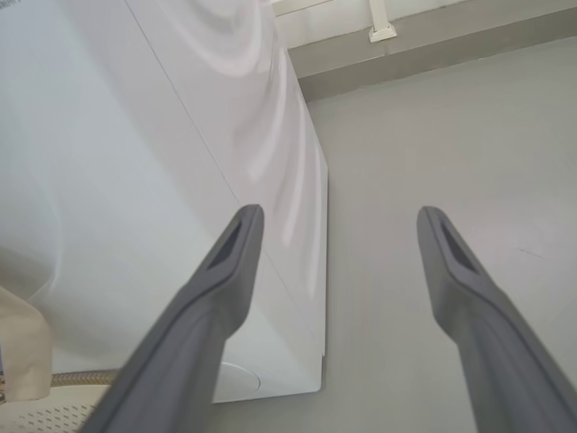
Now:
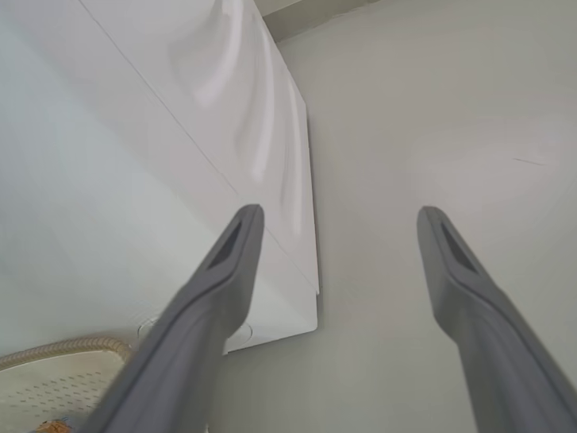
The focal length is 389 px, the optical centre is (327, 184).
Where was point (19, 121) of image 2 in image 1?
[116, 191]
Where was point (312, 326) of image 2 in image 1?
[315, 386]
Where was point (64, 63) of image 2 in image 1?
[165, 153]
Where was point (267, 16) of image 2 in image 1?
[302, 78]
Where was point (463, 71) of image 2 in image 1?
[477, 156]
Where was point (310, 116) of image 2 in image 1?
[331, 178]
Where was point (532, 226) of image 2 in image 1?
[530, 315]
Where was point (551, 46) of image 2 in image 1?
[560, 144]
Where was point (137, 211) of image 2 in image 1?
[190, 270]
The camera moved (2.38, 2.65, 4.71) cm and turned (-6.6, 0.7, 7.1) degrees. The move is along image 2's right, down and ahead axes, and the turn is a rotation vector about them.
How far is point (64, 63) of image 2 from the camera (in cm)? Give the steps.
Match in image 1: (165, 153)
Lens distortion: small
Corrected for the turn = (165, 153) rotated by (6.6, -0.7, -7.1) degrees = (152, 128)
Shift in x = 152 - 64 = 88 px
Pixels from centre = 152 - 327 = -175 px
Depth = (focal length * move right - pixels from centre * move ahead) / shift = (389 * 2.38 - (-175) * 4.71) / 88 = (925.82 - (-824.25)) / 88 = 1750.07 / 88 = 19.9 cm
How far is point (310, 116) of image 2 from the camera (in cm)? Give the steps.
Match in image 1: (331, 178)
Lens distortion: small
Corrected for the turn = (331, 178) rotated by (6.6, -0.7, -7.1) degrees = (323, 133)
Shift in y = 133 - 116 = 17 px
Pixels from centre = 133 - 184 = -51 px
Depth = (focal length * move down - pixels from centre * move ahead) / shift = (389 * 2.65 - (-51) * 4.71) / 17 = (1030.85 - (-240.21)) / 17 = 1271.06 / 17 = 74.8 cm
